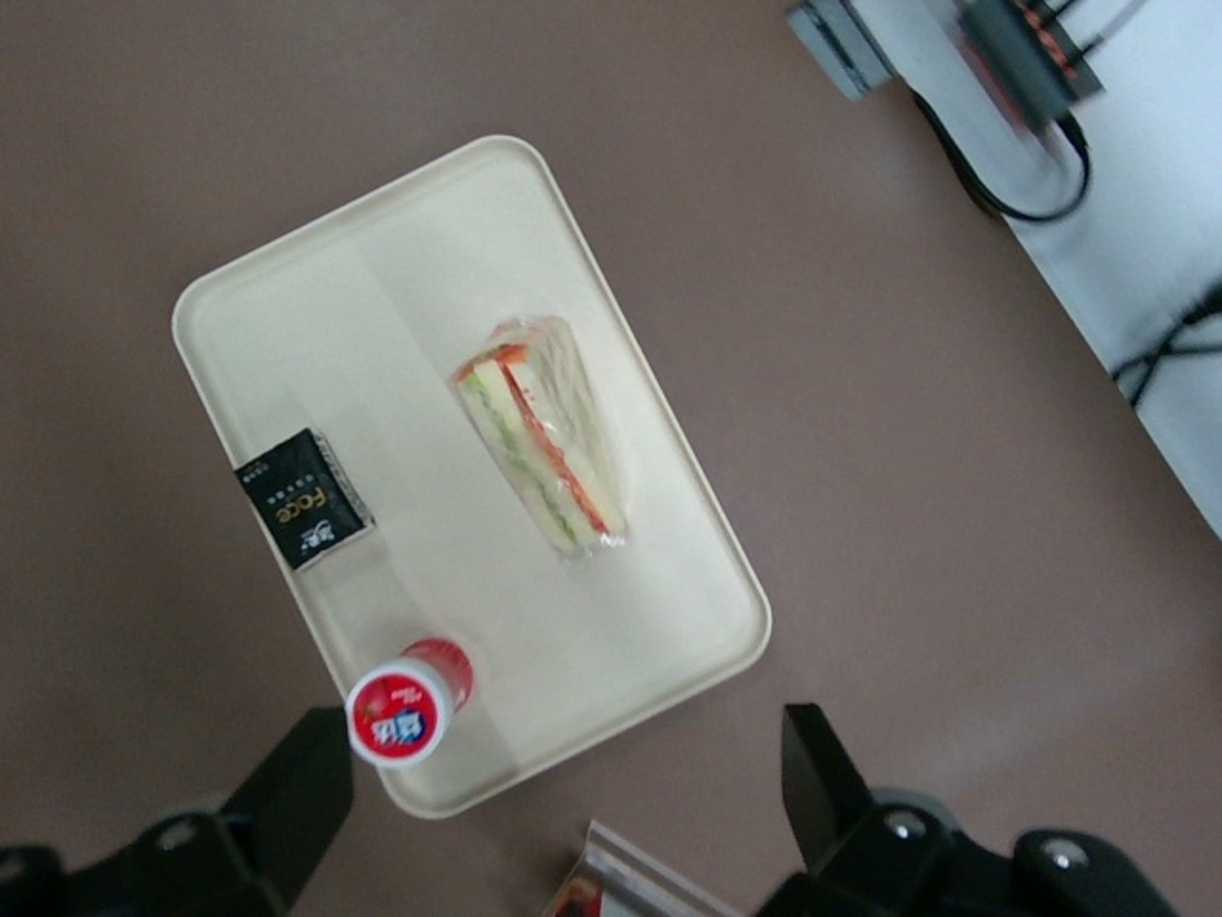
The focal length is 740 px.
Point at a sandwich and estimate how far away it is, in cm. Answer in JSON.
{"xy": [543, 446], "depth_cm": 39.2}
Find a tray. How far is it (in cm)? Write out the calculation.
Location: (354, 318)
Edges: (330, 213), (596, 744)
Size in pixels = sqrt((596 - 330)^2 + (744 - 213)^2) = 594 px
Real size: about 38.6 cm
Depth = focal length * real size / size in pixels = 740 * 38.6 / 594 = 48.1 cm
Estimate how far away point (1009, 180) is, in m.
0.485
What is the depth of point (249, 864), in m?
0.100
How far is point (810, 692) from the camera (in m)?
0.469
